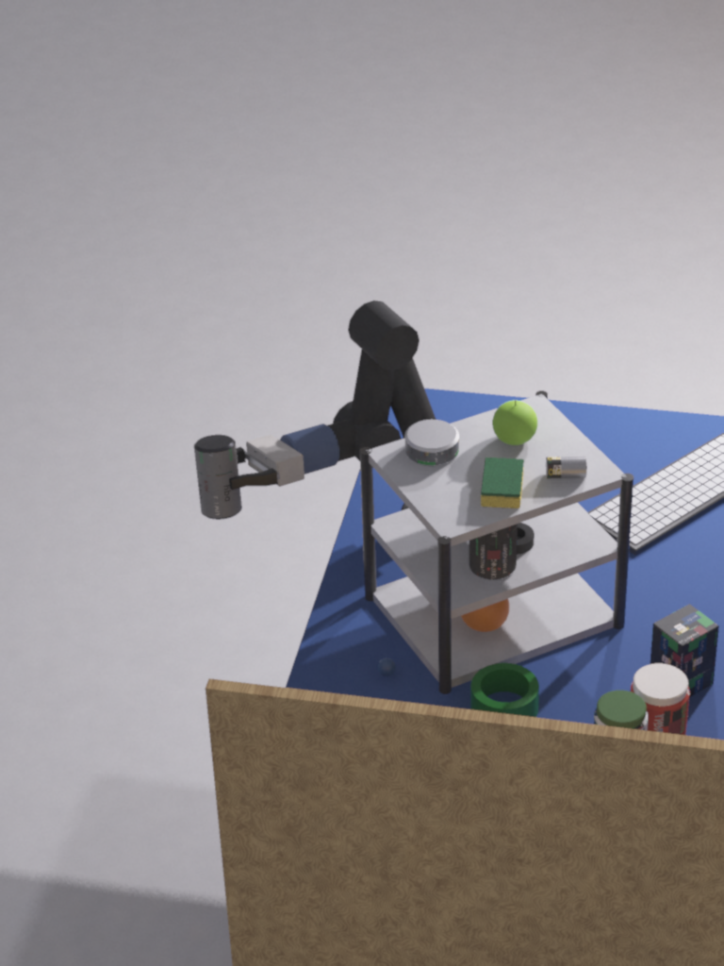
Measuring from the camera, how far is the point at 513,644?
11.094 ft

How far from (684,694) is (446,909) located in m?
0.48

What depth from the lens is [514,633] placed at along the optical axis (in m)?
3.40

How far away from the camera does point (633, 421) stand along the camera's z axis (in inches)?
153.22

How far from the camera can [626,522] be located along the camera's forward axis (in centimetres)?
329.6

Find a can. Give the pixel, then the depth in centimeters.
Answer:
(217,476), 331.1 centimeters

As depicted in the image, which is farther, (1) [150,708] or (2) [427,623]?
(1) [150,708]

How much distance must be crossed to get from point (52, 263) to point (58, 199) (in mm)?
375

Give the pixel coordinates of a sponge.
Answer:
(502, 482)

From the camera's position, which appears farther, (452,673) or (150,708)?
(150,708)

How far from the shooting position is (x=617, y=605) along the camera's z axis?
3399mm

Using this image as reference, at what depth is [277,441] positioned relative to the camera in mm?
3403

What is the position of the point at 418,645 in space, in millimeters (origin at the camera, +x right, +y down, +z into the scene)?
(90, 261, 3386)

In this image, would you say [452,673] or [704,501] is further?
[704,501]

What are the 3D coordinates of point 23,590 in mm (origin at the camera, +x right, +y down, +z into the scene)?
(-789, 249, 4910)

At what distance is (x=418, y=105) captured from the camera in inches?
268.12

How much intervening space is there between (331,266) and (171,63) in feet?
4.75

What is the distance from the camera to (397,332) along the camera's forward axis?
332.5 centimetres

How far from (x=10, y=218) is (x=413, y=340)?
10.519 feet
